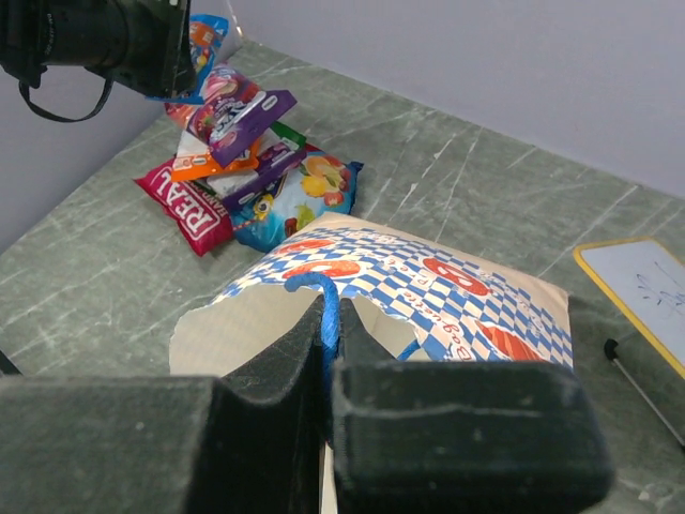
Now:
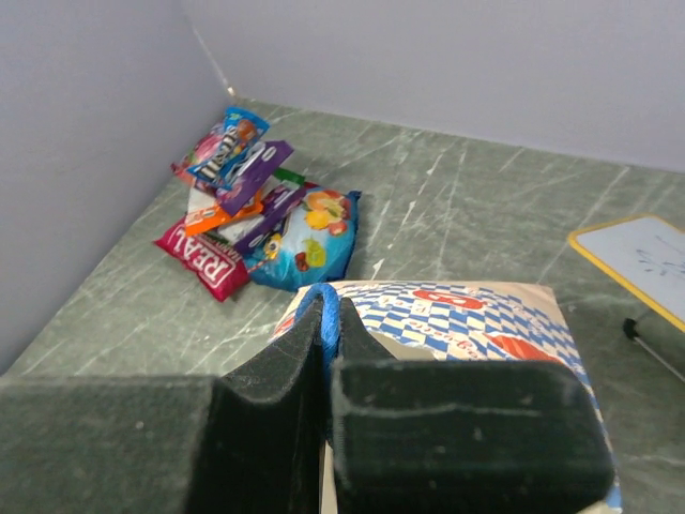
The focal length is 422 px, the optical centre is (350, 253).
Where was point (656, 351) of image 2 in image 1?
[632, 375]
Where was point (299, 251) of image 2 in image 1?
[290, 216]
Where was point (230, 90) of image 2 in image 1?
[238, 30]
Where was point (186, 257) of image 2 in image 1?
[169, 203]
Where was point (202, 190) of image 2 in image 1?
[195, 134]
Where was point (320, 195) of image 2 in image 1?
[320, 160]
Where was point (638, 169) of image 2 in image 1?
[646, 190]
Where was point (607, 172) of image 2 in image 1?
[615, 188]
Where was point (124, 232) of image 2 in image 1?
[103, 164]
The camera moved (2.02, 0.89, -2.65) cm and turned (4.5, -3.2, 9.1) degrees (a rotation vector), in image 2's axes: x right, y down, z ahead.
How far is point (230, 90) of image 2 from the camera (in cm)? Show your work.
In image 1: (238, 30)
Lens distortion: small
Corrected for the turn = (238, 30) rotated by (-4.5, 3.2, -9.1) degrees = (237, 91)
Parallax in x = 237 - 230 = 7 px, too small to triangulate
Depth by eye ~ 96.7 cm
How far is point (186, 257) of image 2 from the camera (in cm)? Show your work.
In image 1: (169, 203)
Lens distortion: small
Corrected for the turn = (169, 203) rotated by (-4.5, 3.2, -9.1) degrees = (194, 264)
Parallax in x = 194 - 186 = 8 px, too small to triangulate
Depth by eye ~ 66.6 cm
